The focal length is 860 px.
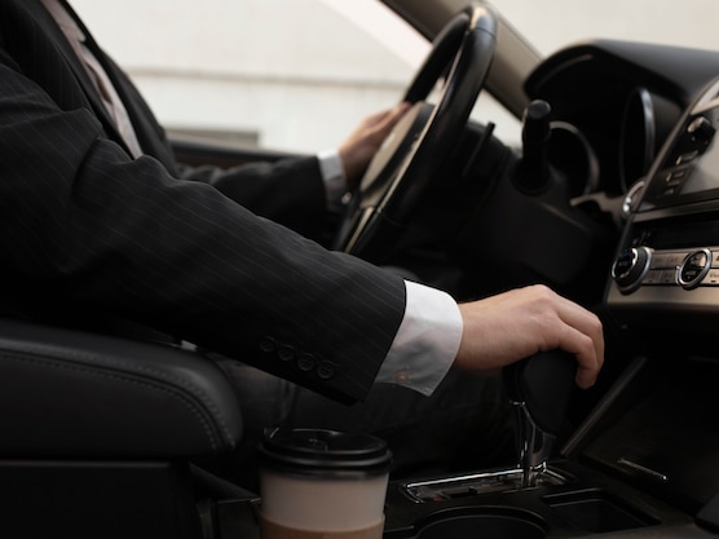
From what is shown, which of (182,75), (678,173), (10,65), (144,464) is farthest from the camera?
(182,75)

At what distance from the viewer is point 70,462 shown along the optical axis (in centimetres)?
57

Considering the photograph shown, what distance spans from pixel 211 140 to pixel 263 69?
8.34 feet

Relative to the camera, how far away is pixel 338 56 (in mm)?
4496

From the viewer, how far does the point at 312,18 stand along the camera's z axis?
446 cm

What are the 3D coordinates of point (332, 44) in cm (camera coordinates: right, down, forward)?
(-14, -117, 444)

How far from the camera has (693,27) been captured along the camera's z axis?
2312mm

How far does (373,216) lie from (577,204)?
360mm

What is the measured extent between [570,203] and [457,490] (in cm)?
47

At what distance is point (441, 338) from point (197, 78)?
3781 mm

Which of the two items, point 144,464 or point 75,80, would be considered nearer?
point 144,464

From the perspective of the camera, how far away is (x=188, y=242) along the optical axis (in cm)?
64

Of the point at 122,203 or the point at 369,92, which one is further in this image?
the point at 369,92

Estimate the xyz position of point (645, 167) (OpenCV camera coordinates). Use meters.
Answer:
(0.38, -0.14, 1.14)

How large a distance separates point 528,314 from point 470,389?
0.29m

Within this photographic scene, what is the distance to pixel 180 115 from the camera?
3.96 meters

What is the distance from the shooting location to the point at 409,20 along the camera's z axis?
5.48 ft

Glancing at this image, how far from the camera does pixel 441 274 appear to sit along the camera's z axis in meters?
1.72

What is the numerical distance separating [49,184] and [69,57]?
271 millimetres

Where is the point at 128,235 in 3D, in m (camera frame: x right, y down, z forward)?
(-0.17, -0.02, 0.63)

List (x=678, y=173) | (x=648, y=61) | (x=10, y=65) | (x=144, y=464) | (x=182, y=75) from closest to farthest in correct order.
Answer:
1. (x=144, y=464)
2. (x=10, y=65)
3. (x=678, y=173)
4. (x=648, y=61)
5. (x=182, y=75)

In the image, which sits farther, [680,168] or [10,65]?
[680,168]

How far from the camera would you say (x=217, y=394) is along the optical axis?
0.59 metres
